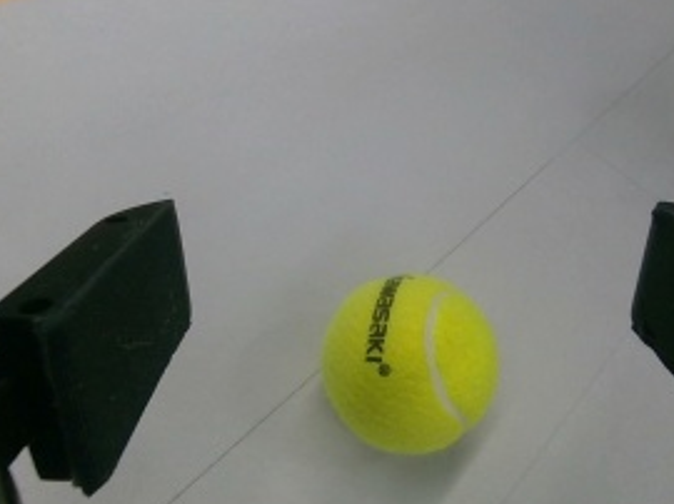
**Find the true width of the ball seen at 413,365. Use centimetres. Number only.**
6.2

